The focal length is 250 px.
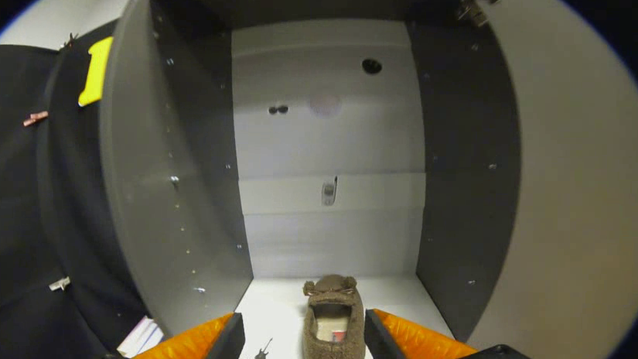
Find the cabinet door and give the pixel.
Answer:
(569, 215)

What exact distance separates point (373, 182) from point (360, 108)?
156 mm

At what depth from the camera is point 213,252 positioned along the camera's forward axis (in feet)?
1.025

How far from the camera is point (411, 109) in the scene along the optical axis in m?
0.436

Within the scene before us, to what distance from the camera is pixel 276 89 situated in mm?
444

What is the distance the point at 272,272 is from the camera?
46.5 centimetres

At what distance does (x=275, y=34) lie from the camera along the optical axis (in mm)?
437

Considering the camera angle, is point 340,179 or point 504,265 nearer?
point 504,265

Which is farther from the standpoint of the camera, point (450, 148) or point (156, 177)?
point (450, 148)

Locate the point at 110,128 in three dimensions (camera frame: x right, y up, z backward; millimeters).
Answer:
(-164, 54, -150)

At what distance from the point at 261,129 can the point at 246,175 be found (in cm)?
10.0

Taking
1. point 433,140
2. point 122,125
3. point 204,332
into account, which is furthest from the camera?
point 433,140

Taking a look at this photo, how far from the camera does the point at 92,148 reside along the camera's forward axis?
0.509 meters

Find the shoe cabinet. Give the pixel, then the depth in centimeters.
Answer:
(328, 152), 45.0 centimeters

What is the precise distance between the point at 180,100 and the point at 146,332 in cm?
51.2

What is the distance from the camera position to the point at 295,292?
0.406m

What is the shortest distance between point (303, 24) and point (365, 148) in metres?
0.329

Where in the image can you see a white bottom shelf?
(282, 316)

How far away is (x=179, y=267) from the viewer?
0.230m

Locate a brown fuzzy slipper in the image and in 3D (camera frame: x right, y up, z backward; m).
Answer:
(333, 334), at (0.023, -0.235, -0.278)

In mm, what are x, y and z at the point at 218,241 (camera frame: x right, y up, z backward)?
(-145, -99, -335)
